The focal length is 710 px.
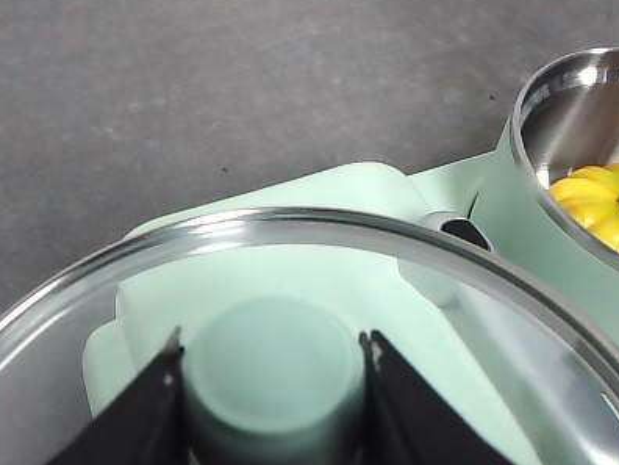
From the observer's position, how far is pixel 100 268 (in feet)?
0.548

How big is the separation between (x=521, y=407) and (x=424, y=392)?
202 mm

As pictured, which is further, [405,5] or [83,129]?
[405,5]

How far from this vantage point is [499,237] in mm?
364

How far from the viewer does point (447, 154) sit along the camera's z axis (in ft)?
1.698

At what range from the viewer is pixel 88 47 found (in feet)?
1.778

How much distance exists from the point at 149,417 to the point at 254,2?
0.546 metres

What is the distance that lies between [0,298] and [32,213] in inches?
2.47

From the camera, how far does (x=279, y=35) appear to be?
576 mm

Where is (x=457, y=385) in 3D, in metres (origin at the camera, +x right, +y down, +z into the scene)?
(0.062, 0.064, 0.307)

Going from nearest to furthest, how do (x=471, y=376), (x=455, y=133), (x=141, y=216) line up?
1. (x=471, y=376)
2. (x=141, y=216)
3. (x=455, y=133)

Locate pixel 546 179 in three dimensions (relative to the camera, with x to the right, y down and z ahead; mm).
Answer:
(131, -30, 400)

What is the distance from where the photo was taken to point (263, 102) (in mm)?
527

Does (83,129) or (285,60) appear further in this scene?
(285,60)

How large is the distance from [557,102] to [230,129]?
22.7cm

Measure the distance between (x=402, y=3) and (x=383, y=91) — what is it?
4.57 inches

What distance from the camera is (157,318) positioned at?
11.45 inches

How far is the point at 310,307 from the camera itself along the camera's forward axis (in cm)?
11.0

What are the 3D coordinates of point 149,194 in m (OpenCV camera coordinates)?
(-0.106, -0.025, 0.465)

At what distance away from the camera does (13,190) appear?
0.454m

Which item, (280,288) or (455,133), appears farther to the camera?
(455,133)

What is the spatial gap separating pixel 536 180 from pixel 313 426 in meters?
0.255

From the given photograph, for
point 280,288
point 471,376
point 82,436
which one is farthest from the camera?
point 471,376
